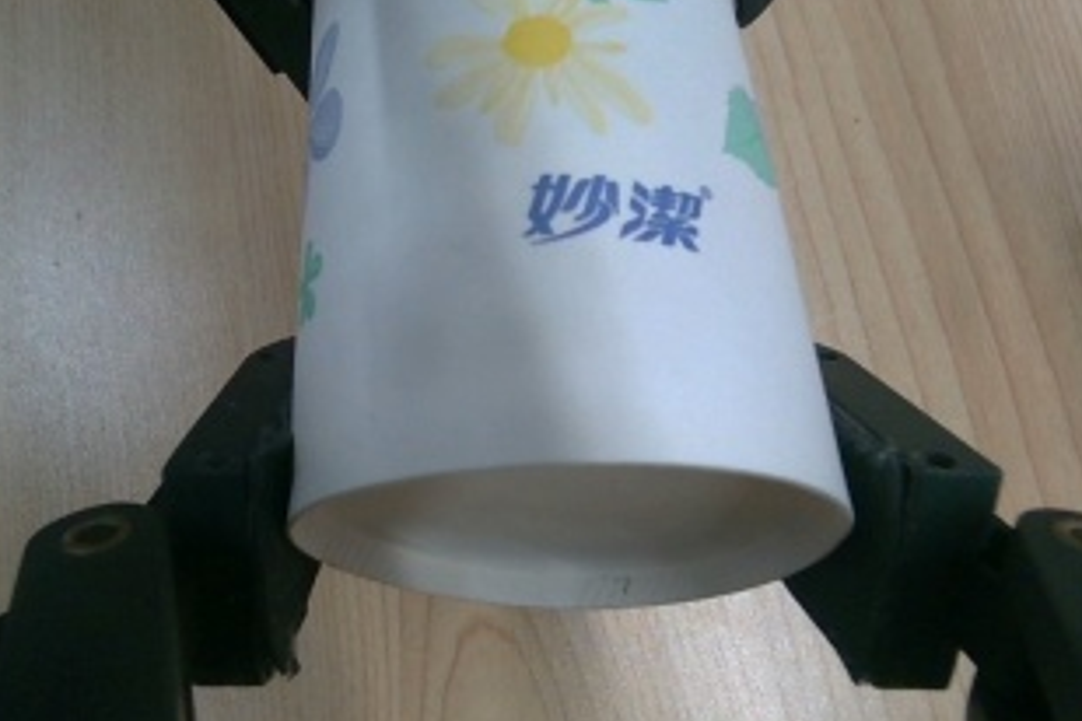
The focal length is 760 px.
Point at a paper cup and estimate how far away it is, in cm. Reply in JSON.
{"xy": [569, 453], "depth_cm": 5.8}
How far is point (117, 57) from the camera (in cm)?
17.3
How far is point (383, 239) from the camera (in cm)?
6.8
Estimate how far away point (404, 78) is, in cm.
7.0
